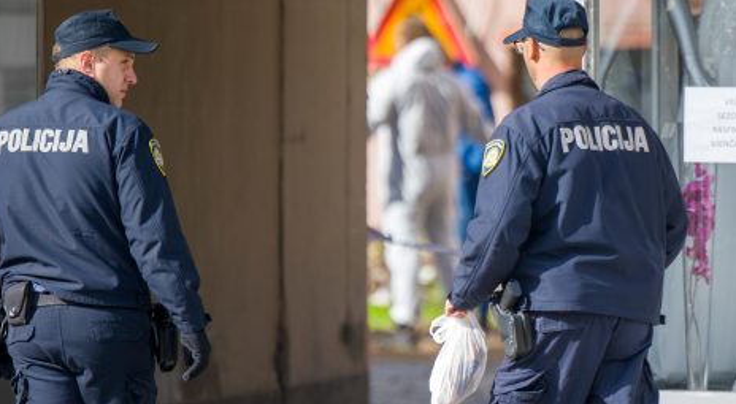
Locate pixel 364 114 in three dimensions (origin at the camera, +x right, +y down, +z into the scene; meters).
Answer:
(-0.02, -0.44, 20.73)

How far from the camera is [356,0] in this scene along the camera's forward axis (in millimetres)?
20434

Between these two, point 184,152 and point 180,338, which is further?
point 184,152

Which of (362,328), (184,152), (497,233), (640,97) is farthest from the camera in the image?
(362,328)

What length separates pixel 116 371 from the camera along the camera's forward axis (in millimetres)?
11434

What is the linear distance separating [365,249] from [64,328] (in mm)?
9224

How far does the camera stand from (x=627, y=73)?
1432 cm

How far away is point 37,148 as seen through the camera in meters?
11.5

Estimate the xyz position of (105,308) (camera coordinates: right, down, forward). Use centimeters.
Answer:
(-72, 29, 1141)

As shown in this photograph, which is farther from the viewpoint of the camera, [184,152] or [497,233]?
[184,152]

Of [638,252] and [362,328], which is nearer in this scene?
[638,252]

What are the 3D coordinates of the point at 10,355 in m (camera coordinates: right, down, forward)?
(-1.02, 0.44, 11.90)

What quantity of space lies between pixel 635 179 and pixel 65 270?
5.18ft

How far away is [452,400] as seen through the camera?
11.5 metres

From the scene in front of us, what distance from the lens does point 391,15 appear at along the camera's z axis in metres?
35.3

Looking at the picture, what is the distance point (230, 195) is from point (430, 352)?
10630 millimetres

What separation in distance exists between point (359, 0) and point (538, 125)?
9.41 metres

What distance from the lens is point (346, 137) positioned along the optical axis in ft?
66.3

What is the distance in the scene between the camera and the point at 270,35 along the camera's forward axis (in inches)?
728

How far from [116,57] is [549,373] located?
1.65m

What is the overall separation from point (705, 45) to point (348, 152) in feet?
20.4

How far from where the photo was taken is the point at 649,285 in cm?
1130

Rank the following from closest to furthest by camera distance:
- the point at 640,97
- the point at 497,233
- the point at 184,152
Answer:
1. the point at 497,233
2. the point at 640,97
3. the point at 184,152
